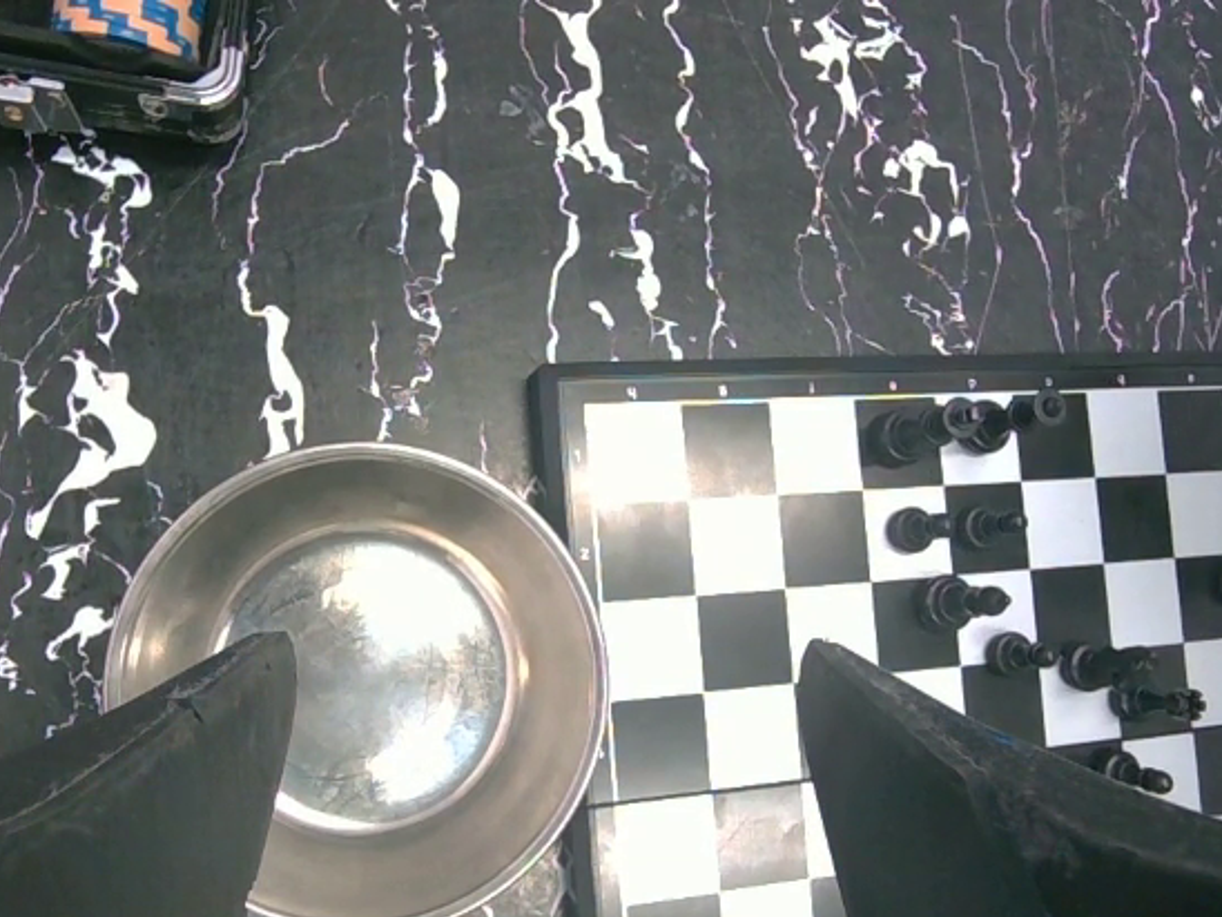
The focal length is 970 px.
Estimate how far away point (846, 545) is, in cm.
32.9
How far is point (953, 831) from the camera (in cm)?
9.3
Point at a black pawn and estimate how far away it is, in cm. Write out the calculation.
Position in the image: (953, 601)
Edge pixels: (919, 603), (1009, 603)
Size in pixels = 1009 - 919 = 90 px
Actual size ~ 3.0 cm
Distance from the camera = focal length * actual size / size in pixels = 970 * 3.0 / 90 = 32.3 cm
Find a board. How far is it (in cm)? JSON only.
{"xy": [723, 503], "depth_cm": 32.1}
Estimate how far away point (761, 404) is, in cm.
32.6
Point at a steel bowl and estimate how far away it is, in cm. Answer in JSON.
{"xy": [362, 547], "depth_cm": 30.7}
